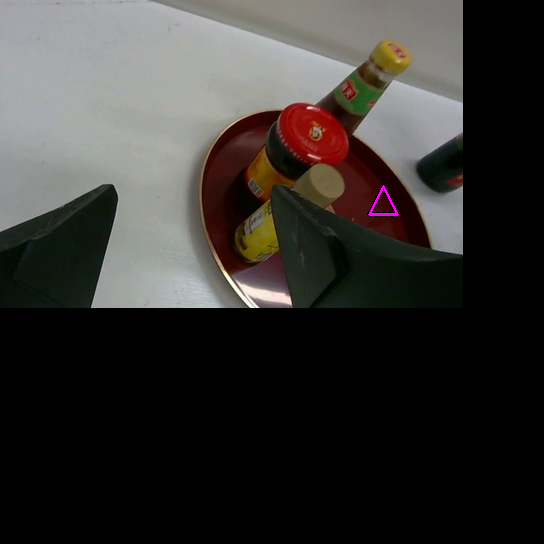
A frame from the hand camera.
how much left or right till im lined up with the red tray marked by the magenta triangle 10.1 in right.
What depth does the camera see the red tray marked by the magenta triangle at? 16.9 in.
